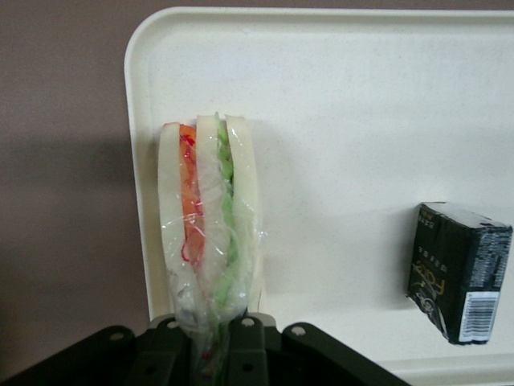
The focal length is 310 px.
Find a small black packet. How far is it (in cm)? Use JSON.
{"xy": [460, 271], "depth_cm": 17.8}
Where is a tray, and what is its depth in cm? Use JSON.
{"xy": [336, 71], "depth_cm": 19.9}
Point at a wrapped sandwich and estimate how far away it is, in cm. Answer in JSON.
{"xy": [210, 249], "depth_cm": 13.0}
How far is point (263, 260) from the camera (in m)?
0.22
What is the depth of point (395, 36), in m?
0.20
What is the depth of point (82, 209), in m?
0.21
